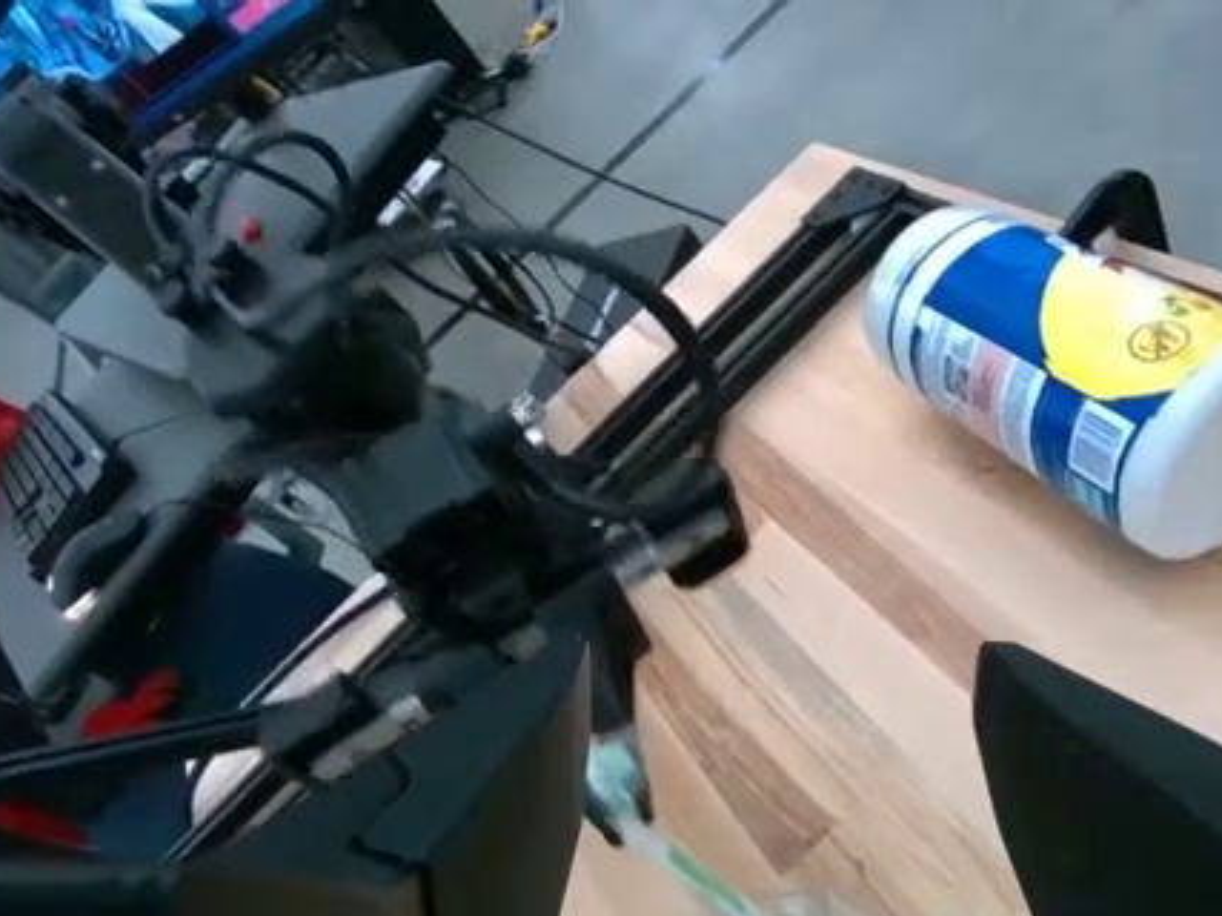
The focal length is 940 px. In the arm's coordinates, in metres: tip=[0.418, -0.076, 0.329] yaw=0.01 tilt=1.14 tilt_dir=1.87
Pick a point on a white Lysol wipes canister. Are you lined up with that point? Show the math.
White Lysol wipes canister: pixel (1143, 396)
Where the gripper would land if lowered straight down: below the picture
Offset right in the picture ≈ 0.061 m
Offset up in the picture ≈ 0.228 m
Picture right, in the arm's axes = (cos(yaw), sin(yaw)) = (cos(0.01), sin(0.01)) = (1.000, 0.010)
Picture up, in the arm's axes = (-sin(yaw), cos(yaw)) = (-0.010, 1.000)
Move = offset right × picture right + offset up × picture up = 0.061 × (1.000, 0.010) + 0.228 × (-0.010, 1.000) = (0.059, 0.229) m
New position = tip + move = (0.418, -0.076) + (0.059, 0.229) = (0.477, 0.153) m
Length of the move = √(0.059² + 0.229²) = 0.236 m
Lined up (within 0.02 m)? 0.236 ≥ 0.02, so no
